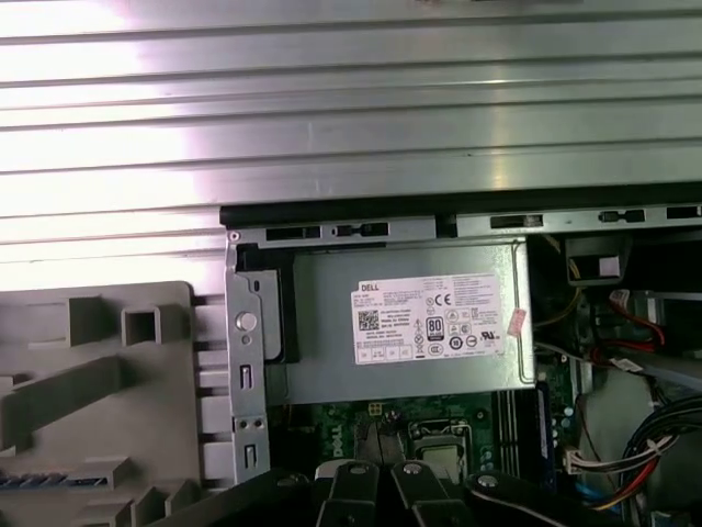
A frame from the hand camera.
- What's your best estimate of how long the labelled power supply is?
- 13.9 cm.
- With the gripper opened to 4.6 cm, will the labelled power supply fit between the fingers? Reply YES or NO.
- NO
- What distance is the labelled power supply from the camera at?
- Somewhere near 22.4 cm.
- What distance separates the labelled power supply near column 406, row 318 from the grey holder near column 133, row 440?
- Around 28.4 cm.
